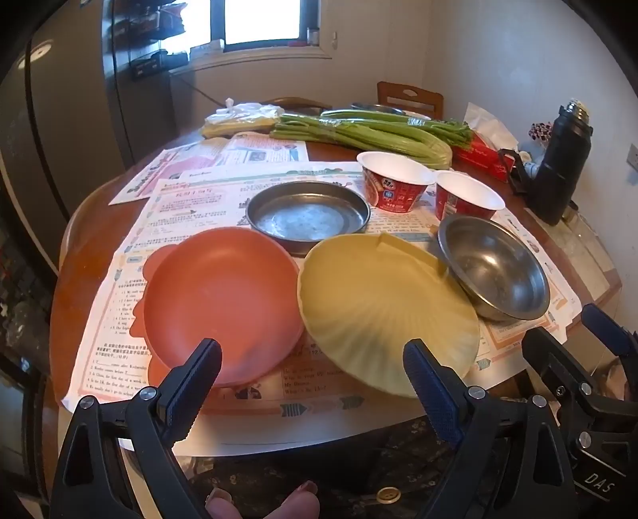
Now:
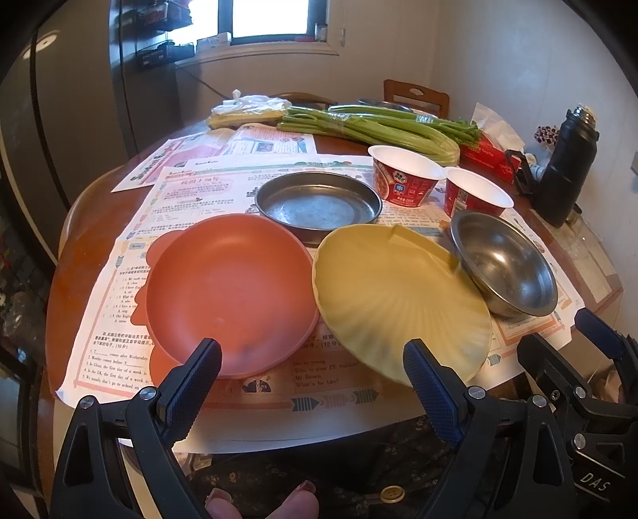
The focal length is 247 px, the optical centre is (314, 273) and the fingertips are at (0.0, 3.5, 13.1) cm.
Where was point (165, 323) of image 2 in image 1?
[161, 334]
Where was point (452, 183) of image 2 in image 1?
[441, 187]
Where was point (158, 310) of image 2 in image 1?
[155, 322]
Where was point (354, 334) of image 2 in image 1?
[339, 344]
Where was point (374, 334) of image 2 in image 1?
[359, 343]
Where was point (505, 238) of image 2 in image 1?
[496, 240]
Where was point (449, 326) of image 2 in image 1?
[437, 332]
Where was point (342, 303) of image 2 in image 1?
[327, 313]
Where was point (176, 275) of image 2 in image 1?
[171, 288]
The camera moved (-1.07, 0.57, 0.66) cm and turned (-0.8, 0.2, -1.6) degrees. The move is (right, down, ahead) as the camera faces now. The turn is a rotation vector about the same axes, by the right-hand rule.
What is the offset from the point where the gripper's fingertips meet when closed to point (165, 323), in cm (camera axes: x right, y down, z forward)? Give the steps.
Same point in image 1: (161, 334)
Lens distortion: too large to triangulate
Depth by eye ~ 15.3 cm
Right of the camera ~ -10.9 cm
Down from the camera ~ 3.6 cm
From the fingertips = (right, down, depth) - fingertips = (-10.9, 3.6, 15.3) - (0.0, 3.5, 13.1) = (-10.9, 0.1, 2.2) cm
Between the fingers? no
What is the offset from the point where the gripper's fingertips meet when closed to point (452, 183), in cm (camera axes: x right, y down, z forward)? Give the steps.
Same point in image 1: (441, 187)
Lens distortion: too large to triangulate
Depth by eye ~ 24.8 cm
Right of the camera ~ 16.5 cm
Down from the camera ~ -10.8 cm
From the fingertips = (right, down, depth) - fingertips = (16.5, -10.8, 24.8) - (0.0, 3.5, 13.1) = (16.5, -14.3, 11.7) cm
Between the fingers? no
